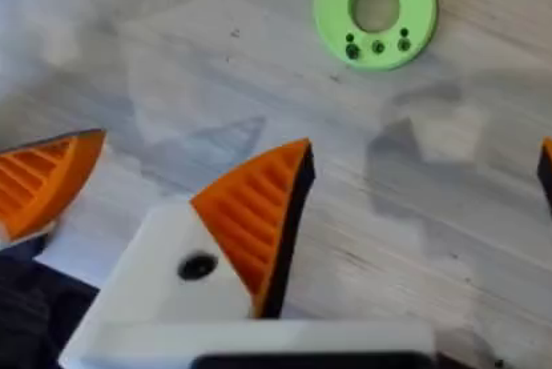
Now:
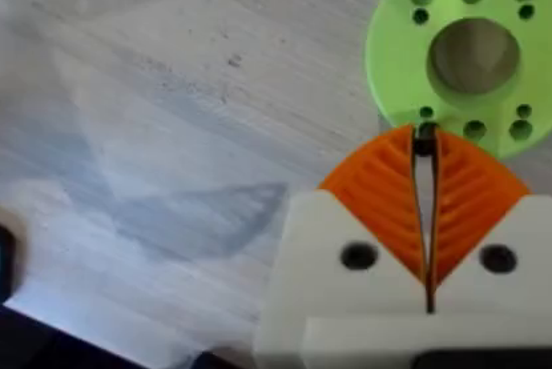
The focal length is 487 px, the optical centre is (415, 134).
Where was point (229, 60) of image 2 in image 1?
[232, 33]
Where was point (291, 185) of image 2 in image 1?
[269, 117]
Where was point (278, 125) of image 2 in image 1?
[261, 73]
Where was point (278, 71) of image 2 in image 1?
[262, 37]
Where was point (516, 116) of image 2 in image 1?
[400, 35]
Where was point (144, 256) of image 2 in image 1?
[160, 192]
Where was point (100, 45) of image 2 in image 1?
[152, 33]
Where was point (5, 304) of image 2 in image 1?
[36, 258]
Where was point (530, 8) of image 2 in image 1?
out of view
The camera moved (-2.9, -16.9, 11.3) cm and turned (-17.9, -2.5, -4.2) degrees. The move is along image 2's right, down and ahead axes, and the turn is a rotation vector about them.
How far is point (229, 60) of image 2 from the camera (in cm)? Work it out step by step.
In image 1: (232, 33)
Lens distortion: small
With the camera's turn undone = (232, 33) rotated by (17.9, 2.5, 4.2) degrees = (249, -154)
Disparity in y = -154 - 60 = -214 px
Pixels from centre = -154 - 134 = -288 px
Depth = (focal length * move down - pixels from centre * move ahead) / disparity = (487 * (-16.9) - (-288) * 11.3) / (-214) = (-8230.3 - (-3254.4)) / (-214) = -4975.9 / (-214) = 23.3 cm
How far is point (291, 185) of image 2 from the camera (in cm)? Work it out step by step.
In image 1: (269, 117)
Lens distortion: small
With the camera's turn undone = (269, 117) rotated by (17.9, 2.5, 4.2) degrees = (291, -52)
Disparity in y = -52 - 185 = -237 px
Pixels from centre = -52 - 134 = -186 px
Depth = (focal length * move down - pixels from centre * move ahead) / disparity = (487 * (-16.9) - (-186) * 11.3) / (-237) = (-8230.3 - (-2101.8)) / (-237) = -6128.5 / (-237) = 25.9 cm
